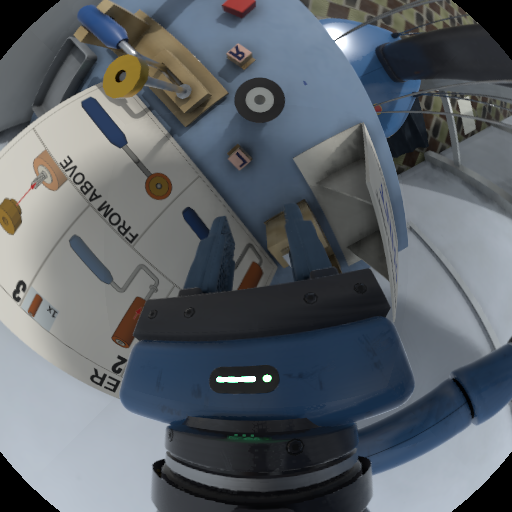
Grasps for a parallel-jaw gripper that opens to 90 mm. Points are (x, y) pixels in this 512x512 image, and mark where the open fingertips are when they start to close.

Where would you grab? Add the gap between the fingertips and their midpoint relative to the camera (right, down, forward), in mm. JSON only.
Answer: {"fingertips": [[227, 67], [253, 48]], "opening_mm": 41, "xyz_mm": [-18, -236, 144]}

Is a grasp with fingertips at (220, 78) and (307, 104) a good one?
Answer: Yes

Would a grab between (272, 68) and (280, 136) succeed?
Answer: Yes

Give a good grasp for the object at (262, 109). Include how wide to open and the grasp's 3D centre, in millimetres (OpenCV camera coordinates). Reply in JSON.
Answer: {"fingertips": [[225, 99], [292, 109]], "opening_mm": 62, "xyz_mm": [3, -141, 140]}

